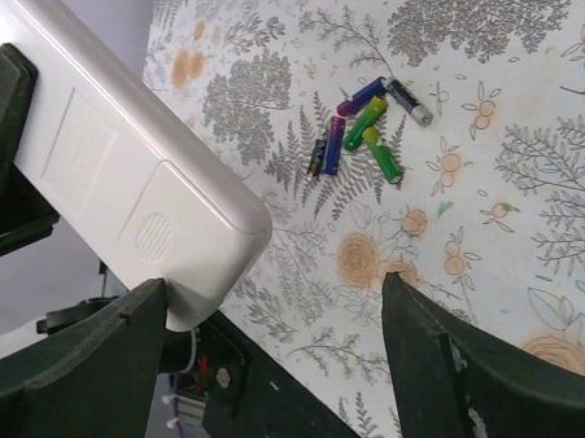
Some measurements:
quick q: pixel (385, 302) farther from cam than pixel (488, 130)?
No
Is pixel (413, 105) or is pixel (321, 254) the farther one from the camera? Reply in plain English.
Between pixel (413, 105) and pixel (321, 254), the more distant from the lens is pixel (321, 254).
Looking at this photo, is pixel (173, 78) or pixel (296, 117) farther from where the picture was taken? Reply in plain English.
As for pixel (173, 78) and pixel (296, 117), the farther away is pixel (173, 78).
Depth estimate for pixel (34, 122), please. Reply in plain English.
The z-distance from the camera to pixel (34, 122) is 15.4 cm.
